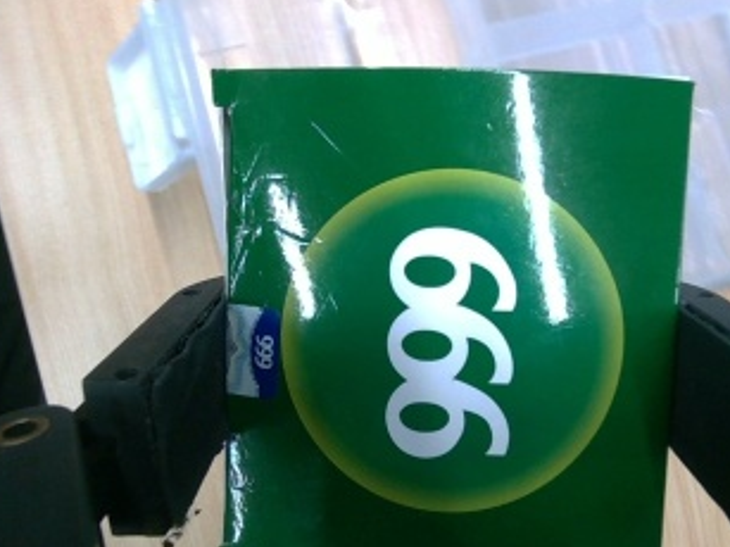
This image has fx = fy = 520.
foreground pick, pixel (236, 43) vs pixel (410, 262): pixel (410, 262)
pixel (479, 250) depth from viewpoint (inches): 3.2
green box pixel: (448, 331)
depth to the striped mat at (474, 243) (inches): not in the image
